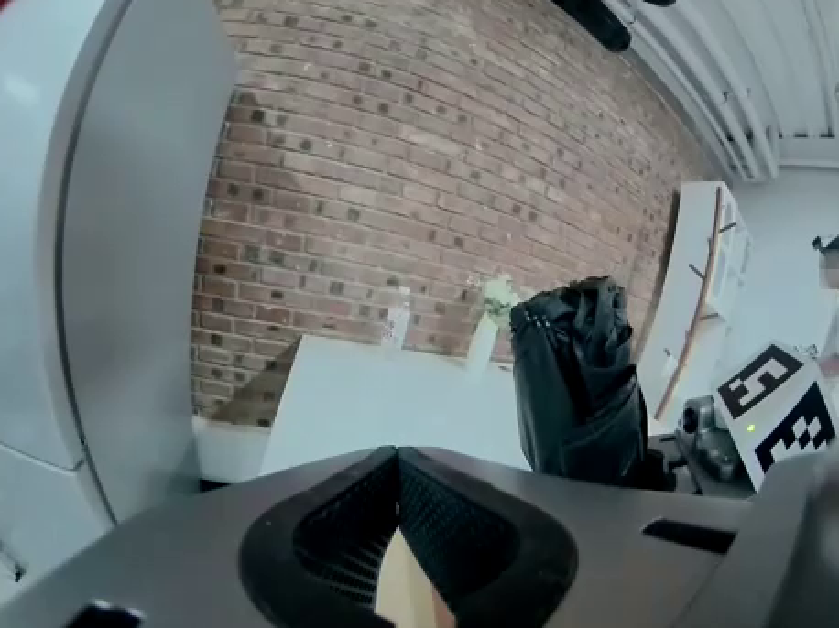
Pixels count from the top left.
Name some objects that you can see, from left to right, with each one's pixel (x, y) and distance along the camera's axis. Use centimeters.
1. white bottle: [398, 319]; 79.0 cm
2. white flower vase: [480, 348]; 85.7 cm
3. black plastic bag: [583, 414]; 13.2 cm

